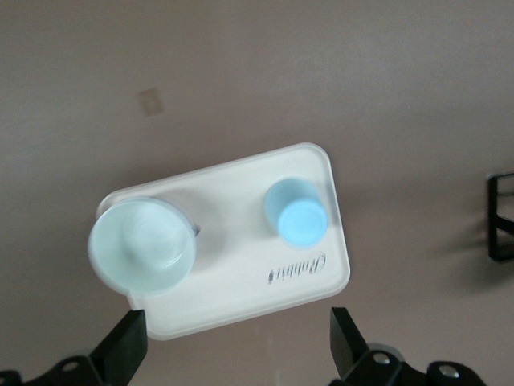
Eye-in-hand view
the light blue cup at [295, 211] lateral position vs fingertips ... right 0.048 m
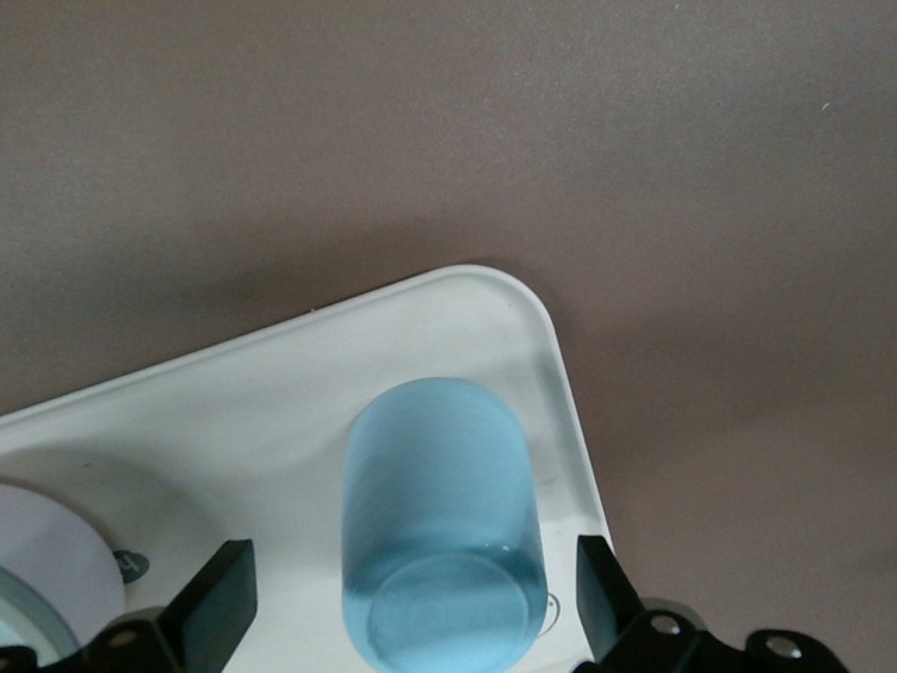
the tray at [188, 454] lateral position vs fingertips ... left 0.094 m
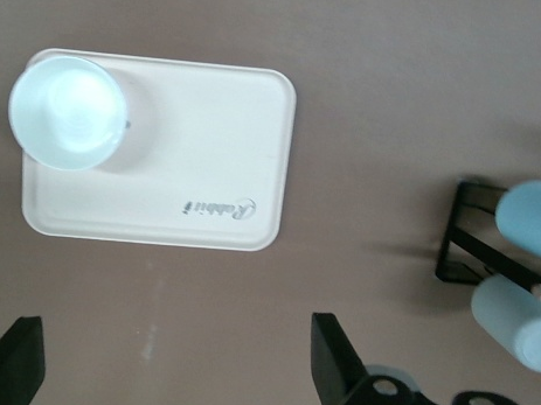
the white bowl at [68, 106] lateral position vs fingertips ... left 0.146 m
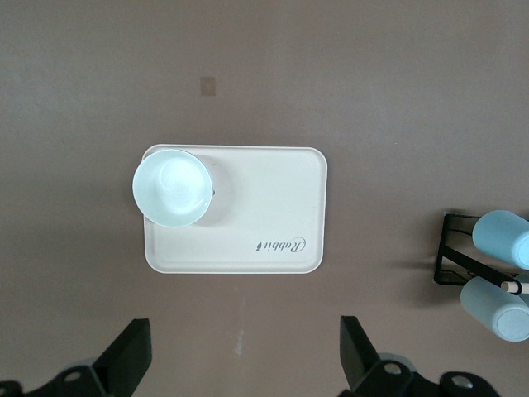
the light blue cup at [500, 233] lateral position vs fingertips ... right 0.343 m
